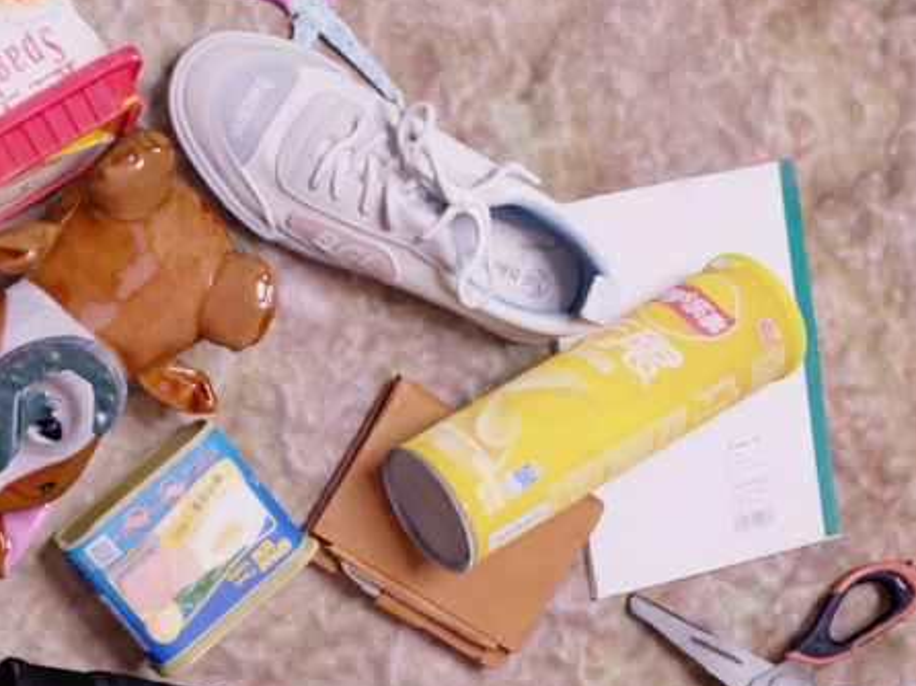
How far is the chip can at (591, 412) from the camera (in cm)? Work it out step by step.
Edges: (400, 524), (788, 290)
True span across the line of sight ≈ 22.3 cm
Span in the image = sqrt((788 - 400)^2 + (524 - 290)^2) = 453 px
Focal length ≈ 1880 px
Distance = focal length * true span / span in the image = 1880 * 22.3 / 453 = 92.5 cm
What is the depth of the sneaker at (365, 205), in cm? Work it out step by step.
Edges: (168, 82), (613, 308)
True span across the line of sight ≈ 23.7 cm
Span in the image = sqrt((613 - 168)^2 + (308 - 82)^2) = 499 px
Distance = focal length * true span / span in the image = 1880 * 23.7 / 499 = 89.3 cm
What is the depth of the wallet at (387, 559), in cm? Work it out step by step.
Edges: (339, 460), (552, 597)
True span across the line of sight ≈ 12.9 cm
Span in the image = sqrt((552 - 339)^2 + (597 - 460)^2) = 253 px
Distance = focal length * true span / span in the image = 1880 * 12.9 / 253 = 95.9 cm
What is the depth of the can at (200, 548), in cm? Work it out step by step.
Edges: (104, 606), (261, 479)
True span across the line of sight ≈ 9.8 cm
Span in the image = sqrt((261 - 104)^2 + (606 - 479)^2) = 202 px
Distance = focal length * true span / span in the image = 1880 * 9.8 / 202 = 91.2 cm
